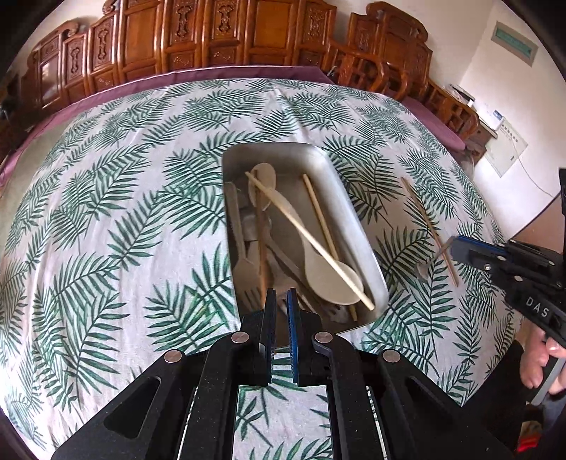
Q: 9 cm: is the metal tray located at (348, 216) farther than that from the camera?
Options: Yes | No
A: Yes
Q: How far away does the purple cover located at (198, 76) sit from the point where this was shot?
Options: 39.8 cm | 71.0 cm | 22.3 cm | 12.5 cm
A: 71.0 cm
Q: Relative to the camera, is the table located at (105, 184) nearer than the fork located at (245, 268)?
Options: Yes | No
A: No
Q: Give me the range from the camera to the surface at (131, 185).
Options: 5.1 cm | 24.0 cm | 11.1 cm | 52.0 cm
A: 24.0 cm
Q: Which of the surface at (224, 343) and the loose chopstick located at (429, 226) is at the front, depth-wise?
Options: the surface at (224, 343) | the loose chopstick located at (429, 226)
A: the surface at (224, 343)
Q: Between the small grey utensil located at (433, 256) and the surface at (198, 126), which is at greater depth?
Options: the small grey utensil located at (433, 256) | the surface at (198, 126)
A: the surface at (198, 126)
